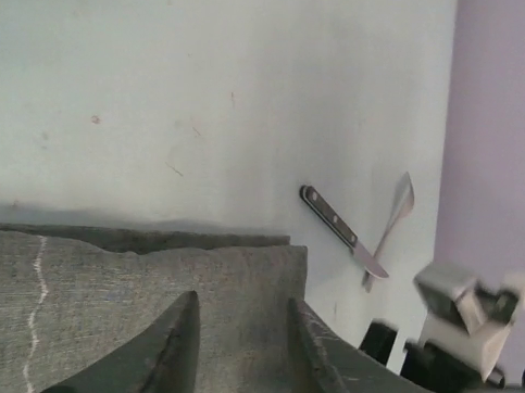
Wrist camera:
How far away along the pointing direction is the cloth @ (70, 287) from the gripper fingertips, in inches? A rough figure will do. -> About 2 inches.
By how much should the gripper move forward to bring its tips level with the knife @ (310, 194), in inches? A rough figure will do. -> About 8 inches.
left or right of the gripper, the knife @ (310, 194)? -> Right.
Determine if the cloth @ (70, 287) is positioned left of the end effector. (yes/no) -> Yes.
